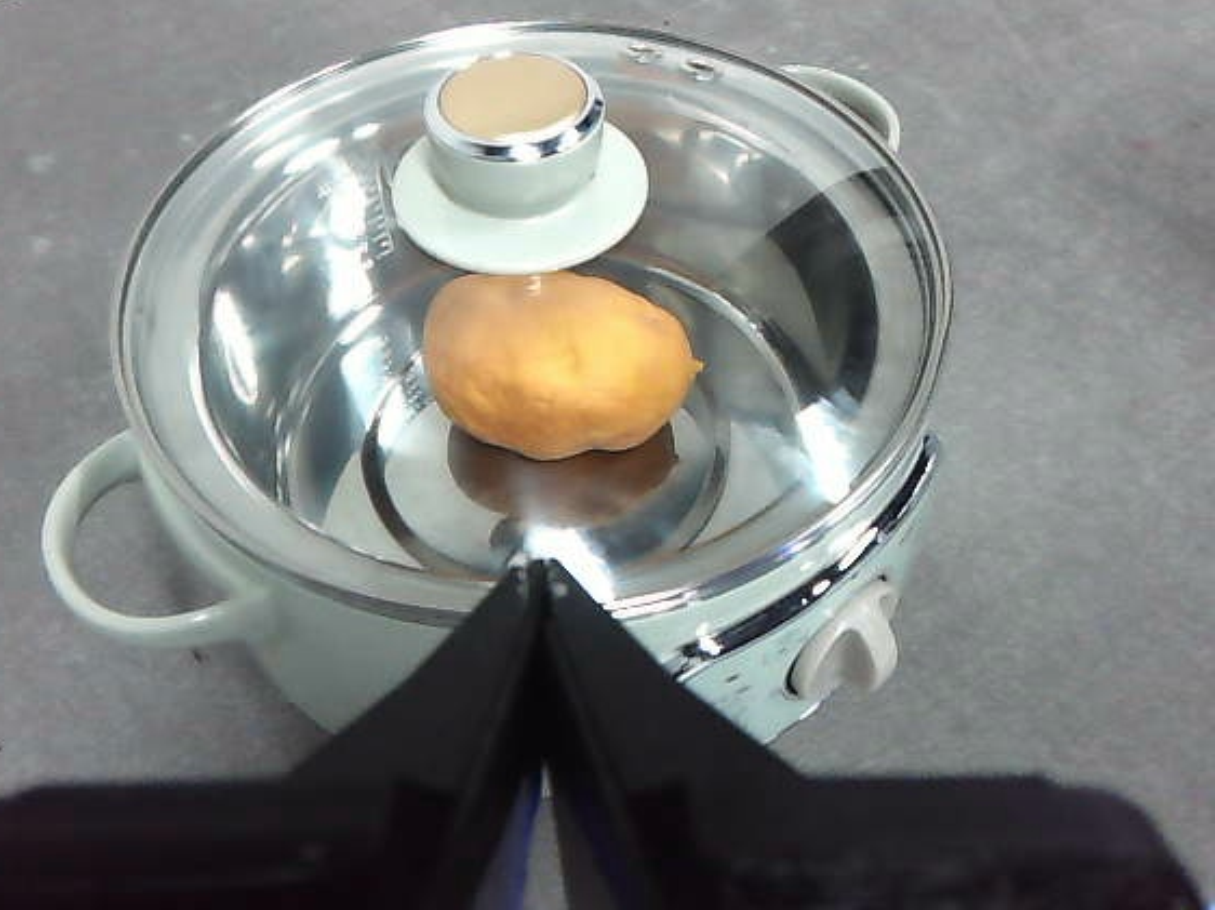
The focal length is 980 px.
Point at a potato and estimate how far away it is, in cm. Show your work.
Pixel: (556, 366)
Opposite edges: (427, 372), (699, 359)
Apparent size = √((699 − 427)² + (372 − 359)²) = 272 px
Physical size ≈ 9.4 cm
Depth = focal length × physical size ÷ apparent size = 980 × 9.4 ÷ 272 = 33.9 cm
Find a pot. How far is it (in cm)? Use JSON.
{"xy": [351, 656], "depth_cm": 25.4}
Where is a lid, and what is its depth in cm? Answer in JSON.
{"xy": [740, 286], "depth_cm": 36.8}
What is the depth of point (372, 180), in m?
0.358
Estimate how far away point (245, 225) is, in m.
0.330
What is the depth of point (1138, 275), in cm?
46.2
